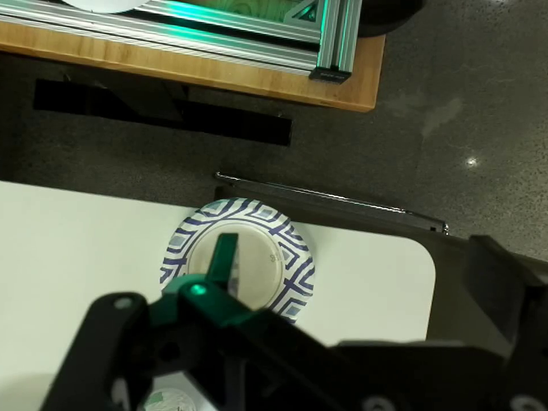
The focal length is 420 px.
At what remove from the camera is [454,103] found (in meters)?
1.190

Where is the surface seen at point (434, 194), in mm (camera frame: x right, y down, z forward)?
(459, -32, 1200)

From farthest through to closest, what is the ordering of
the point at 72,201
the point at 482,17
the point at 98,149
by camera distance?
1. the point at 482,17
2. the point at 98,149
3. the point at 72,201

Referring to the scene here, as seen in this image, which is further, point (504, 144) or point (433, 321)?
point (504, 144)

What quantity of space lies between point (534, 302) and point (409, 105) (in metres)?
1.140

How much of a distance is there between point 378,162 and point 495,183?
1.163 feet

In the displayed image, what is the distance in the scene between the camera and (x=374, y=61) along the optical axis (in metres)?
0.455

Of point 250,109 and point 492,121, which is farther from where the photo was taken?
point 492,121

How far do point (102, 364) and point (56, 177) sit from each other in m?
1.142

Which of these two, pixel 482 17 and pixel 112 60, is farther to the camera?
pixel 482 17

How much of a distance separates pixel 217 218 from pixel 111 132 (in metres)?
0.819

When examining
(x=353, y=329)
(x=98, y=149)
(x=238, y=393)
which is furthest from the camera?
(x=98, y=149)

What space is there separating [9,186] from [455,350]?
1.408ft

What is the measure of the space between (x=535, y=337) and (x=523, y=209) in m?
1.325

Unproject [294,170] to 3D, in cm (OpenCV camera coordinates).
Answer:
(5.6, -9.5, 115.6)

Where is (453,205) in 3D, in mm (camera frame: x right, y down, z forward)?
(516, 1, 1207)

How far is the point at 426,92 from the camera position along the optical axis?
46.44 inches

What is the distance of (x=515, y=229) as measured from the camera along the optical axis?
123.3 centimetres

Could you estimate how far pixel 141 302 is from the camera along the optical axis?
4.29 inches

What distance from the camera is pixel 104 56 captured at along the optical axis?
1.378ft

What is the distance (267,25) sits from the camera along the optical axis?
1.370 ft

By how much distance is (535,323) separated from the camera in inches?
3.74

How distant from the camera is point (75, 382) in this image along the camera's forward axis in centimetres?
8.2
